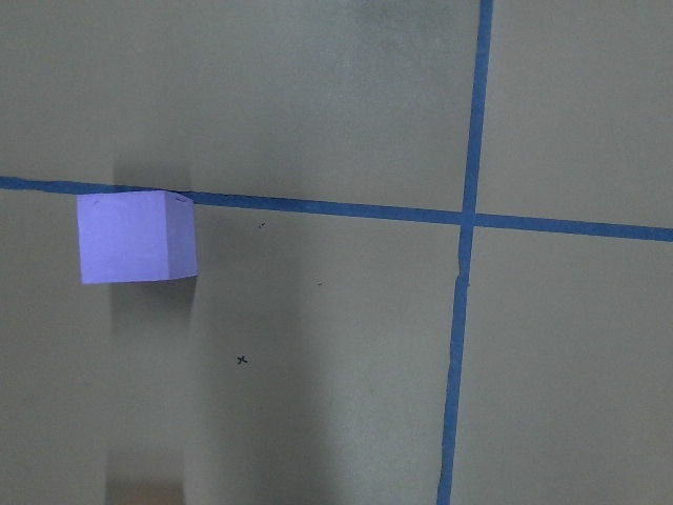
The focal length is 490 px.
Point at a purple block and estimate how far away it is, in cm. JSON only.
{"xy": [137, 234], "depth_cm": 32.4}
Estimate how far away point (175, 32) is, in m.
0.38
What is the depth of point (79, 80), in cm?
38.4
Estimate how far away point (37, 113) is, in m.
0.39
